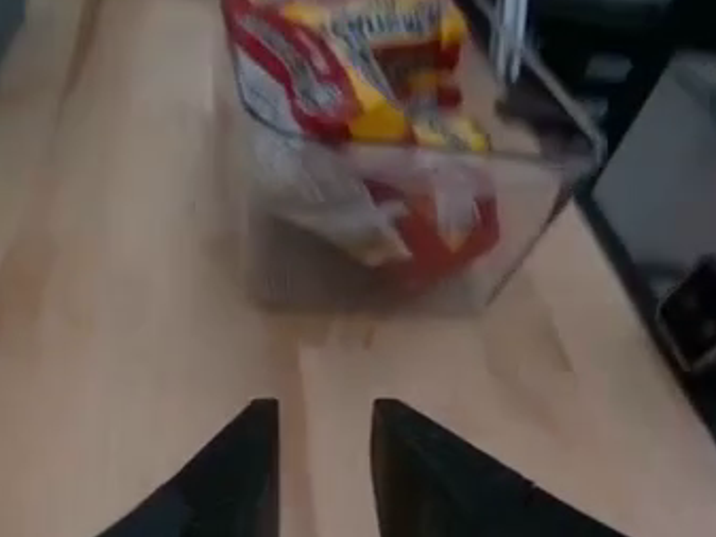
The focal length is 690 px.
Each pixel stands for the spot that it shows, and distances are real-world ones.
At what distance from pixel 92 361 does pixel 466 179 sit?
17.3 centimetres

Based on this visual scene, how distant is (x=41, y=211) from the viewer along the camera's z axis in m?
0.34

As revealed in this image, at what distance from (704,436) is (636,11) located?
1.657 feet

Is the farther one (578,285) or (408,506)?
(578,285)

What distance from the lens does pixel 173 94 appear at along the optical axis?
46.5 cm

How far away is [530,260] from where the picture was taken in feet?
1.34

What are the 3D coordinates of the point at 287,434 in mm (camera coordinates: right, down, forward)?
(-29, 67, 273)

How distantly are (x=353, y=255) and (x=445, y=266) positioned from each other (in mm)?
45

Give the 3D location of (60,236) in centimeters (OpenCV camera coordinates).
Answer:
(-14.9, -1.6, 33.1)

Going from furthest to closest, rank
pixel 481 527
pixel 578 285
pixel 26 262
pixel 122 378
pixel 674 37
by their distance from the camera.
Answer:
pixel 674 37
pixel 578 285
pixel 26 262
pixel 122 378
pixel 481 527

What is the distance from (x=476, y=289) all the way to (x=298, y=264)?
93 mm

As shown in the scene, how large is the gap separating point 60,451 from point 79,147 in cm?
21.5

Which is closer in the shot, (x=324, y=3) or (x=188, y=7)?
(x=324, y=3)

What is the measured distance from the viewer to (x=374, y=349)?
32.3 cm

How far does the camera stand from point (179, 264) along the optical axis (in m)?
0.34

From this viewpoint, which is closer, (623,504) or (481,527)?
(481,527)

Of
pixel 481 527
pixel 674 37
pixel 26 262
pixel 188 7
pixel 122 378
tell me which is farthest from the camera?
pixel 674 37

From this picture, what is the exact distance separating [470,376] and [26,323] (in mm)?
201

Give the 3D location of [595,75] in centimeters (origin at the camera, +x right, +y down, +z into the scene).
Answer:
(22.7, -18.6, 71.4)

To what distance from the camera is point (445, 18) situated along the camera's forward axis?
39.0 centimetres

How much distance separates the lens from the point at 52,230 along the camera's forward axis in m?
0.33

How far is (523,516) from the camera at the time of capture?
0.07 meters

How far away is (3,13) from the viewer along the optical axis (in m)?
0.42
